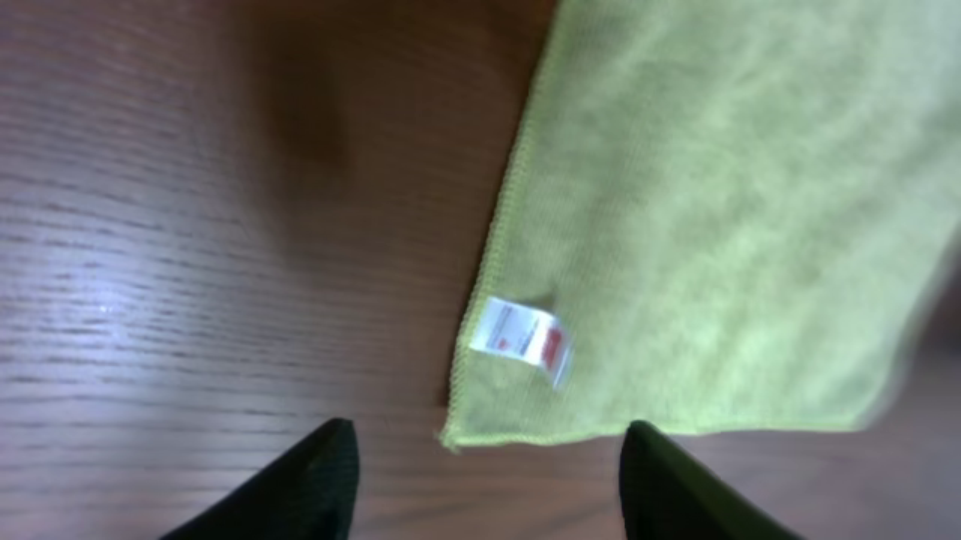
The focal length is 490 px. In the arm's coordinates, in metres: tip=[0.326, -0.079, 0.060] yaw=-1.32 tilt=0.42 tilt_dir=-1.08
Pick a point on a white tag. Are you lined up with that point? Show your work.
White tag: pixel (518, 332)
Where the gripper would land: (390, 300)
Error right in the image ≈ 0.046 m
Error up in the image ≈ -0.020 m
Image right, in the arm's axes = (cos(yaw), sin(yaw)) = (cos(-1.32), sin(-1.32)) = (0.248, -0.969)
Image up, in the arm's axes = (-sin(yaw), cos(yaw)) = (0.969, 0.248)
Move = error right × image right + error up × image up = 0.046 × (0.248, -0.969) + (-0.020) × (0.969, 0.248) = (-0.008, -0.050) m
Target = tip + move = (0.326, -0.079) + (-0.008, -0.050) = (0.318, -0.129) m
Distance to move = √((-0.008)² + (-0.050)²) = 0.051 m
Lined up (within 0.02 m)? 0.051 ≥ 0.02, so no
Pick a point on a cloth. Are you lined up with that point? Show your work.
Cloth: pixel (726, 225)
Where the gripper would land: (390, 300)
Error right in the image ≈ 0.144 m
Error up in the image ≈ 0.012 m
Image right, in the arm's axes = (cos(yaw), sin(yaw)) = (cos(-1.32), sin(-1.32)) = (0.248, -0.969)
Image up, in the arm's axes = (-sin(yaw), cos(yaw)) = (0.969, 0.248)
Move = error right × image right + error up × image up = 0.144 × (0.248, -0.969) + 0.012 × (0.969, 0.248) = (0.047, -0.137) m
Target = tip + move = (0.326, -0.079) + (0.047, -0.137) = (0.373, -0.216) m
Distance to move = √(0.047² + (-0.137)²) = 0.145 m
Lined up (within 0.02 m)? 0.145 ≥ 0.02, so no
